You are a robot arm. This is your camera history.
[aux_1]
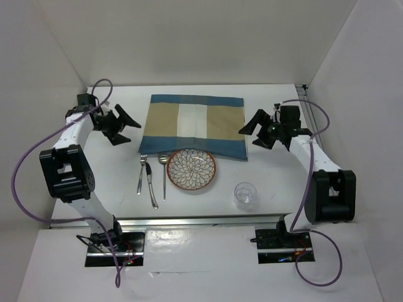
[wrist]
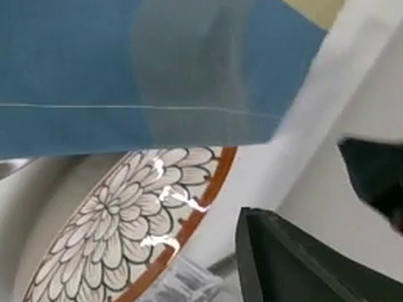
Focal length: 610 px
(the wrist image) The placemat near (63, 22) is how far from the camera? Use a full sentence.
From the lens, the placemat near (63, 22) is about 10.1 inches away.
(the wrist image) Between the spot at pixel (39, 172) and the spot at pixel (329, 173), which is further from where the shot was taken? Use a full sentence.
Measured from the camera, the farther of the spot at pixel (329, 173) and the spot at pixel (39, 172) is the spot at pixel (329, 173).
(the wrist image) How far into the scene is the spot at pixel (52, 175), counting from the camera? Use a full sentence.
The spot at pixel (52, 175) has a depth from the camera of 13.1 inches.
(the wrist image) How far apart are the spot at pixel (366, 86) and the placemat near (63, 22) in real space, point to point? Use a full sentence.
In the real scene, the spot at pixel (366, 86) and the placemat near (63, 22) are separated by 29.0 inches, point to point.
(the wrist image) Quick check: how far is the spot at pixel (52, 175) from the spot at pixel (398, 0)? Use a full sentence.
The segment joining the spot at pixel (52, 175) and the spot at pixel (398, 0) has a length of 22.1 inches.
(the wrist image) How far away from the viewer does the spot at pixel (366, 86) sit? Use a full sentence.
The photo places the spot at pixel (366, 86) at a depth of 36.7 inches.
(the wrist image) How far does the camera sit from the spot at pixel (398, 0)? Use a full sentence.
The z-distance from the camera to the spot at pixel (398, 0) is 29.9 inches.
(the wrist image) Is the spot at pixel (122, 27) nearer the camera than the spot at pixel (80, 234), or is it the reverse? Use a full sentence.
Out of the spot at pixel (122, 27) and the spot at pixel (80, 234), closest to the camera is the spot at pixel (122, 27).
